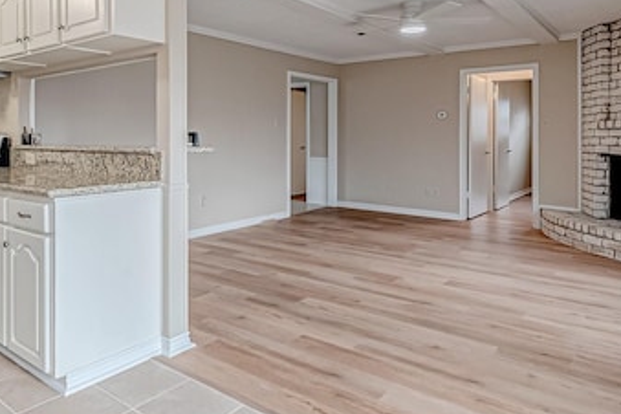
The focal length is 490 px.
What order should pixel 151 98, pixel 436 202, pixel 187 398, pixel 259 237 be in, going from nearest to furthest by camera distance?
pixel 187 398, pixel 151 98, pixel 259 237, pixel 436 202

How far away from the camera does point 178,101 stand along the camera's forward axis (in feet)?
8.24

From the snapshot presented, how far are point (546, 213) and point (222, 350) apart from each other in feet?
15.5

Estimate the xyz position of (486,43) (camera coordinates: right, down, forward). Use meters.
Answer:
(2.23, -2.15, 6.46)

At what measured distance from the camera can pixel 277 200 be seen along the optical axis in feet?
22.5

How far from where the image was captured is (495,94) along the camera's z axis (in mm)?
8247

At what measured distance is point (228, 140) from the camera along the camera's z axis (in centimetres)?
588

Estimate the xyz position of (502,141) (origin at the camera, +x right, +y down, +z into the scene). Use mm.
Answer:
(3197, -1175, 8799)

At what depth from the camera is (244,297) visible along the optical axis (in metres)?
3.69

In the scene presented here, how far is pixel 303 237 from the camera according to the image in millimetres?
5770

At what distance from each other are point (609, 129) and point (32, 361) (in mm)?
5776

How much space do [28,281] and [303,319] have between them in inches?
66.6

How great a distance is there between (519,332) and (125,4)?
2934mm

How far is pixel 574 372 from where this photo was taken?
9.20 ft

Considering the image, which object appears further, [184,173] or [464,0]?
[464,0]

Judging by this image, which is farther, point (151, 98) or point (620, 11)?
point (620, 11)

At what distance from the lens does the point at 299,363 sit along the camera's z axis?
2.73m

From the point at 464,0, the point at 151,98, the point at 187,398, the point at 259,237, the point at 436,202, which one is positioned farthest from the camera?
the point at 436,202

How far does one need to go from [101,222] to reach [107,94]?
123 centimetres

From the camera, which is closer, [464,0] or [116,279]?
[116,279]

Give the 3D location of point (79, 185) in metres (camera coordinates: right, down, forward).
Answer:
(-1.12, -0.10, 2.27)

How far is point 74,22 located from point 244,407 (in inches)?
80.5

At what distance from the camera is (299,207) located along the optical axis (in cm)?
793
